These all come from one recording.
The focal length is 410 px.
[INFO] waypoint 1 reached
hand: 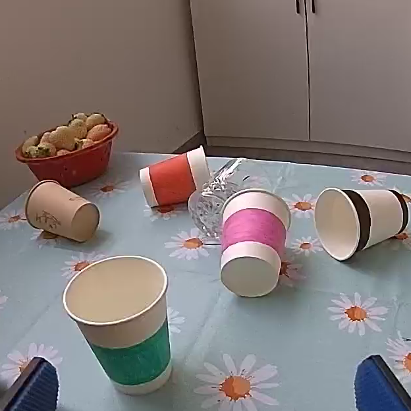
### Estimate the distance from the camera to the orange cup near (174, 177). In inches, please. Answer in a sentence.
It's 20.7 inches away.

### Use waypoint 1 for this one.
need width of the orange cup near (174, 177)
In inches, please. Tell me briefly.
About 2.6 inches, judging by the image.

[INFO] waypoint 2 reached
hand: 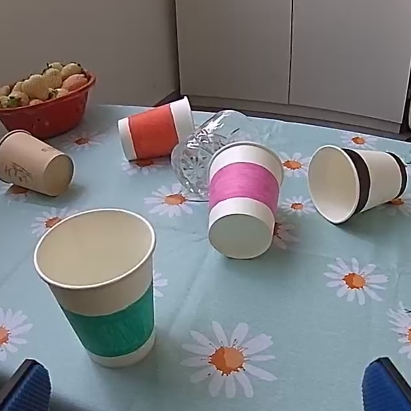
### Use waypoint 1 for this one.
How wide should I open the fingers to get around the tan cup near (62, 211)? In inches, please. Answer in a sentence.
I'd put it at 2.4 inches.

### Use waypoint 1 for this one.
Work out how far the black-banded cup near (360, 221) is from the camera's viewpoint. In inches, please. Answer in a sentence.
Its depth is about 14.8 inches.

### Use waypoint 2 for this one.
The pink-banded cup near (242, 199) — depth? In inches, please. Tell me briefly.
13.0 inches from the camera.

